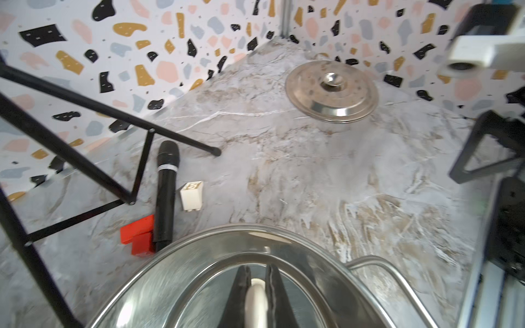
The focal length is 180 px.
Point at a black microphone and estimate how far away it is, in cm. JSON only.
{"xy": [168, 158], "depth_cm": 37.7}
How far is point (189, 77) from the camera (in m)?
0.547
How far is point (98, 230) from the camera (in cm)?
34.4
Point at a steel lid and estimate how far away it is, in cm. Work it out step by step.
Pixel: (330, 90)
Endpoints: (286, 82), (378, 100)
Span in the image = sqrt((378 - 286)^2 + (100 - 82)^2) = 94 px
Physical span ≈ 26.3 cm
Depth = focal length * physical span / span in the image = 180 * 26.3 / 94 = 50.4 cm
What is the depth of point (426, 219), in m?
0.352
